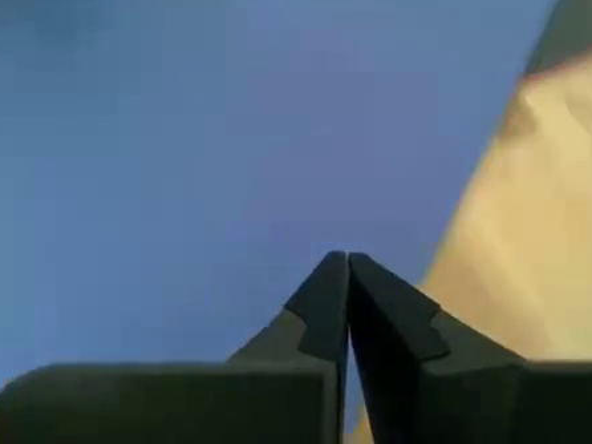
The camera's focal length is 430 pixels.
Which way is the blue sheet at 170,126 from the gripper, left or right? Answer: left
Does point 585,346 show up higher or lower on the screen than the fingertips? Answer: lower
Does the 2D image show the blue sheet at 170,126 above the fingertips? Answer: yes
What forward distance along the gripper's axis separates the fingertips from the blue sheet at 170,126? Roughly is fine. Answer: 7 cm
